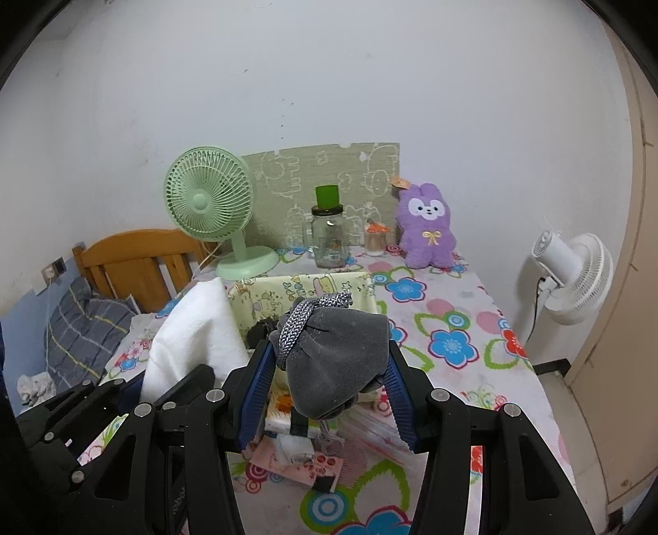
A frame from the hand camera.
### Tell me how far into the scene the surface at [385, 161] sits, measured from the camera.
Somewhere near 58.5 centimeters.

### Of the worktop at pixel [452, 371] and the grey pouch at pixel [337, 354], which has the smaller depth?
The grey pouch is closer to the camera.

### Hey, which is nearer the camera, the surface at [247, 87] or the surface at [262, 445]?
Pretty sure it's the surface at [262, 445].

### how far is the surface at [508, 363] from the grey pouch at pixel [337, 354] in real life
That's roughly 33.1 centimeters.

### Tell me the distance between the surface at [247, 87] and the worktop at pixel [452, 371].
That's roughly 77.6 centimeters.

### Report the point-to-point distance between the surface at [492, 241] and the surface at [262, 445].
My estimate is 76.5 centimeters.

